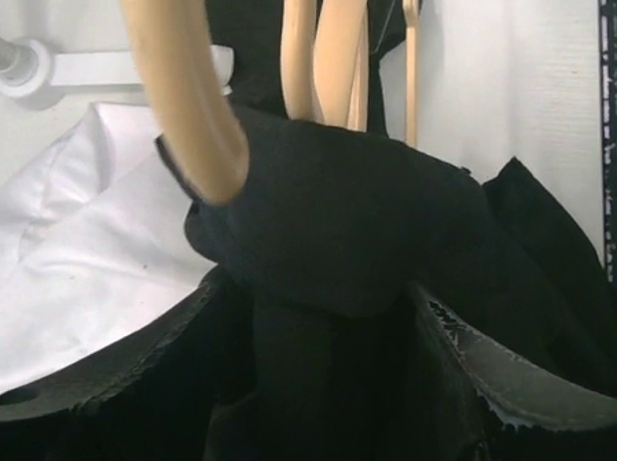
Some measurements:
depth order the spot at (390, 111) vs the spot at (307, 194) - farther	The spot at (390, 111).
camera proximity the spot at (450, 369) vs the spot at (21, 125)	The spot at (450, 369).
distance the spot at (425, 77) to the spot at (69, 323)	31.7cm.
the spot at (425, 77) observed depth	41.6cm.
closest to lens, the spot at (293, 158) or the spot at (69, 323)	The spot at (293, 158).
